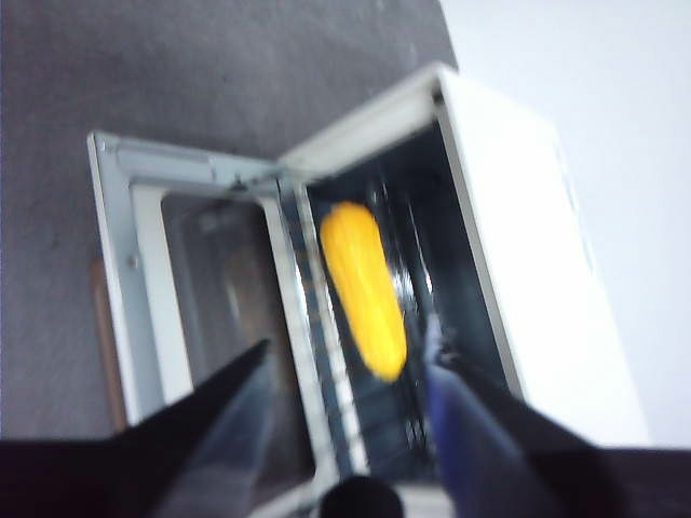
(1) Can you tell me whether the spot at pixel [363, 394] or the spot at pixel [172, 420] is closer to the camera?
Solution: The spot at pixel [172, 420].
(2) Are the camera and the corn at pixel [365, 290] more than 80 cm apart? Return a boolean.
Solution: False
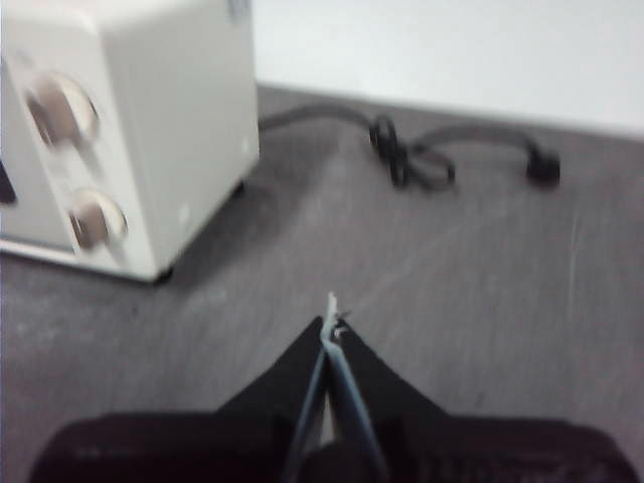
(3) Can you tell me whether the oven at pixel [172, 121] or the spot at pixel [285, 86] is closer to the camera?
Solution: The oven at pixel [172, 121].
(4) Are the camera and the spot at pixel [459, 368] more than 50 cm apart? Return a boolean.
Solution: False
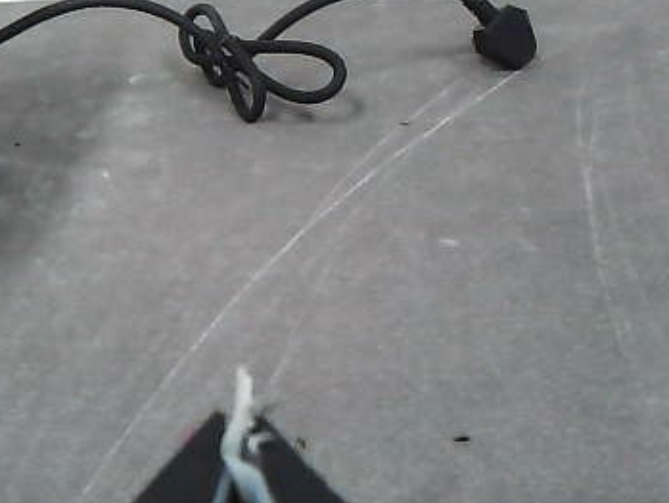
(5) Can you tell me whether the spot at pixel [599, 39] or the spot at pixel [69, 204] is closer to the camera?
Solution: The spot at pixel [69, 204].
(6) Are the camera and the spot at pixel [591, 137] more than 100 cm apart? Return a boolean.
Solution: False
